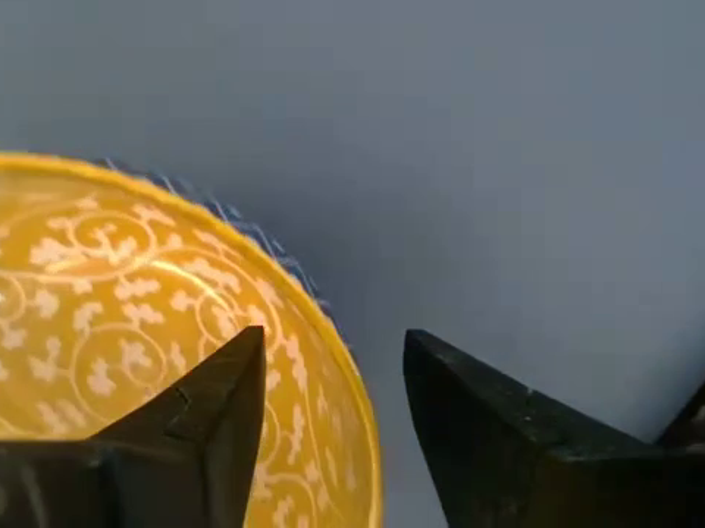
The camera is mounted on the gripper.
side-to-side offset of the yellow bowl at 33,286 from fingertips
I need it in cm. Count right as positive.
-7.6
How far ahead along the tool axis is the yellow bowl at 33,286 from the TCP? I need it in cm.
1.3
